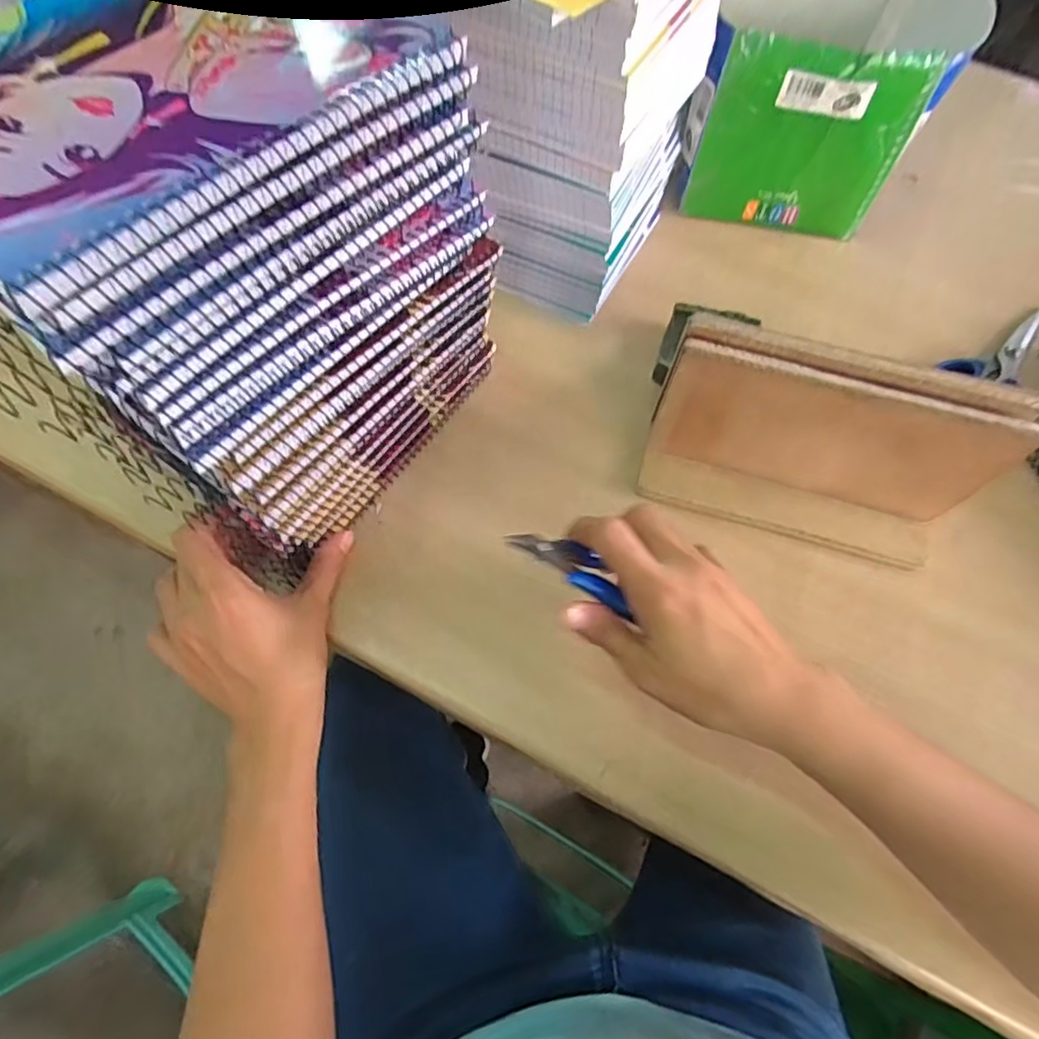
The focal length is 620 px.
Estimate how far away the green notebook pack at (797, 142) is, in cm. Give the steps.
Endpoints: (690, 107), (908, 142)
Actual size ≈ 17.2 cm
Apparent size = sqrt((908 - 690)^2 + (142 - 107)^2) = 221 px
Distance from the camera = focal length * actual size / apparent size = 620 * 17.2 / 221 = 48.3 cm
